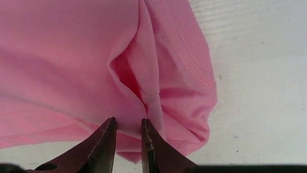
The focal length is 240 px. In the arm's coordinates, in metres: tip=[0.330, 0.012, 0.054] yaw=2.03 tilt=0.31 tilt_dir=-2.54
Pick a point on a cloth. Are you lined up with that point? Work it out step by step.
Cloth: at (34, 39)
Going straight down, the gripper lands at: (130, 102)
Error right in the picture ≈ -0.064 m
Error up in the picture ≈ 0.042 m
Picture right, in the arm's axes = (cos(yaw), sin(yaw)) = (cos(2.03), sin(2.03)) = (-0.443, 0.896)
Picture up, in the arm's axes = (-sin(yaw), cos(yaw)) = (-0.896, -0.443)
Move = error right · picture right + error up · picture up = -0.064 · (-0.443, 0.896) + 0.042 · (-0.896, -0.443) = (-0.009, -0.076) m
Goal = tip + move = (0.330, 0.012) + (-0.009, -0.076) = (0.321, -0.064) m
Distance to move = √((-0.009)² + (-0.076)²) = 0.077 m
Lined up (within 0.02 m)? 0.077 ≥ 0.02, so no
